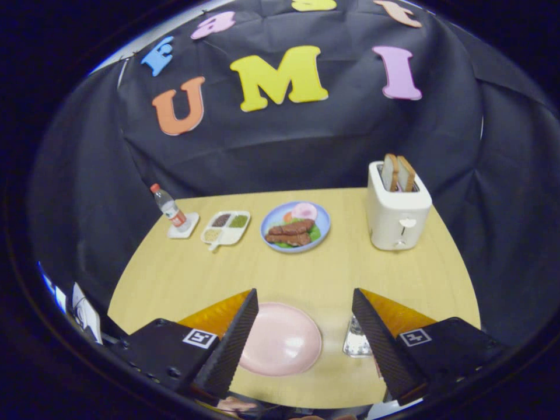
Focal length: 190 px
Question: What depth does the camera see the spot at pixel <375, 325> at?
Answer: 3 in.

Question: So how far away from us is the spot at pixel <435, 264> in this picture?
Answer: 13 in.

Question: Who's farther from the camera here, the spot at pixel <312, 268> or the spot at pixel <454, 235>?
Answer: The spot at pixel <454, 235>.

Question: Which has more distance from the camera: the spot at pixel <331, 262> or the spot at pixel <305, 229>?
Answer: The spot at pixel <305, 229>.

Question: Give me the direct distance from the spot at pixel <331, 262> to the spot at pixel <375, 325>.
Answer: 14 in.

Question: I want to know how far the spot at pixel <326, 245> is from the camera.
Answer: 18 in.

Question: need distance the spot at pixel <326, 245> to the spot at pixel <305, 229>
Answer: 3 in.

Question: The spot at pixel <435, 264> to the spot at pixel <312, 268>, how far?
Answer: 12 in.

